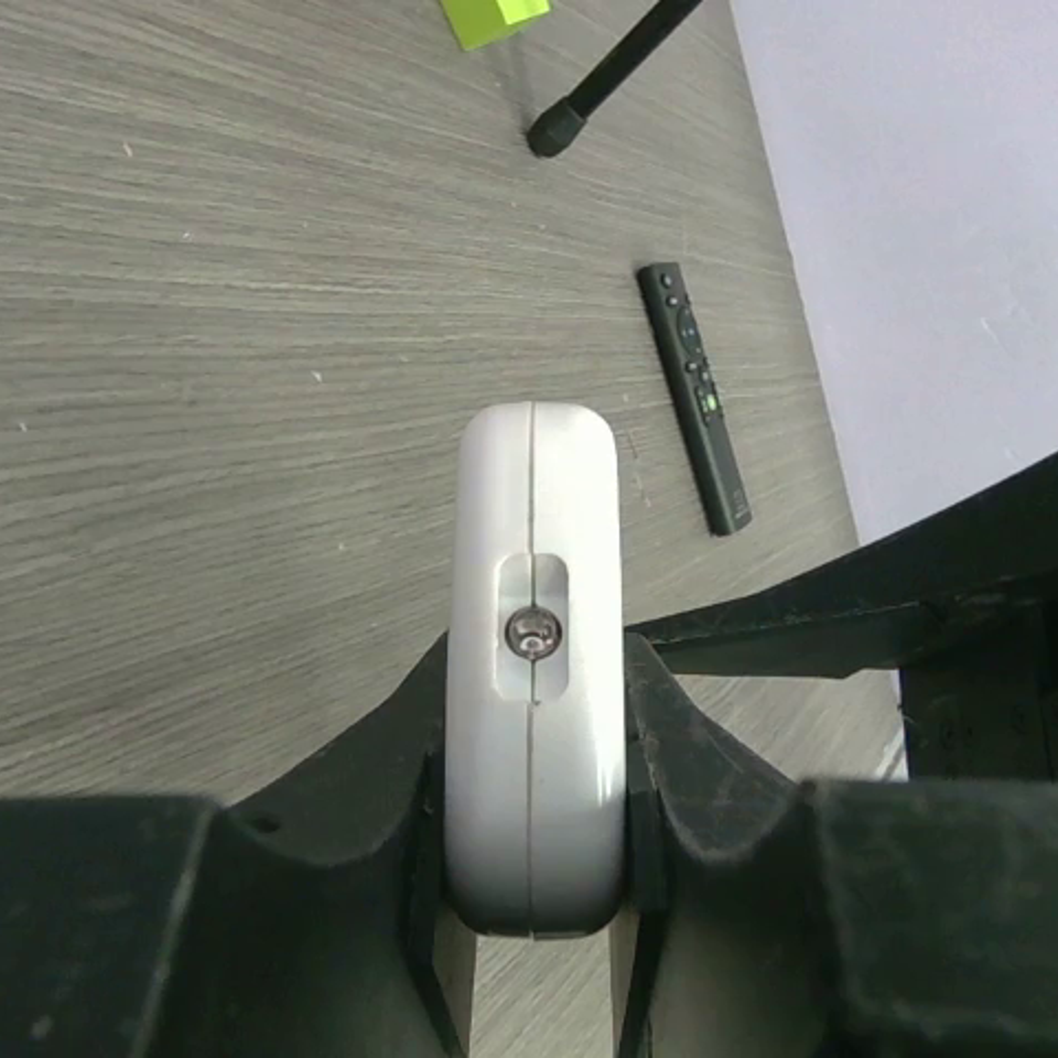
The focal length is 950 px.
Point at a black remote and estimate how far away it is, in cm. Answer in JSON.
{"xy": [664, 292], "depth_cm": 50.8}
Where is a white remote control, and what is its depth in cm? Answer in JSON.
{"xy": [534, 629], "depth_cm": 9.0}
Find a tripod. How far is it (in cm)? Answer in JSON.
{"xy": [560, 122], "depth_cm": 42.7}
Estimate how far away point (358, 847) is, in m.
0.067
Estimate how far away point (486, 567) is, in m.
0.093
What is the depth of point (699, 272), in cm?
59.6
